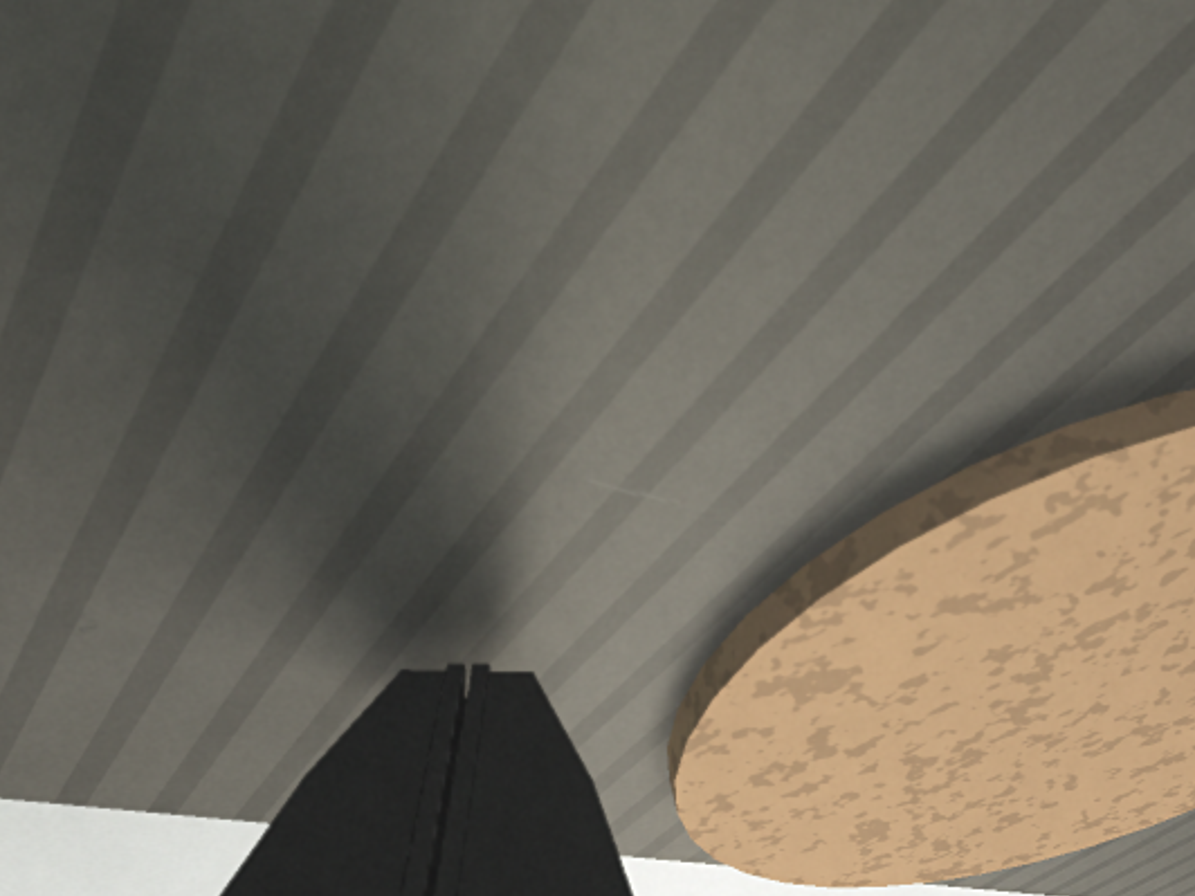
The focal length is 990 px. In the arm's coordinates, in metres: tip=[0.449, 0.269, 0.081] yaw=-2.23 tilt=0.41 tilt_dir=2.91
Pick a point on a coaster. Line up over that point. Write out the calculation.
Coaster: pixel (1054, 645)
Spot straight below the gripper: (467, 681)
Error right in the picture ~ 0.064 m
Error up in the picture ~ -0.002 m
Picture right, in the arm's axes = (cos(yaw), sin(yaw)) = (cos(-2.23), sin(-2.23)) = (-0.612, -0.790)
Picture up, in the arm's axes = (-sin(yaw), cos(yaw)) = (0.790, -0.612)
Move = error right * picture right + error up * picture up = 0.064 * (-0.612, -0.790) + (-0.002) * (0.790, -0.612) = (-0.041, -0.049) m
Target = tip + move = (0.449, 0.269) + (-0.041, -0.049) = (0.408, 0.220) m
Distance to move = sqrt((-0.041)**2 + (-0.049)**2) = 0.064 m
Lined up before the move (within 0.02 m)? 0.064 >= 0.02, so no
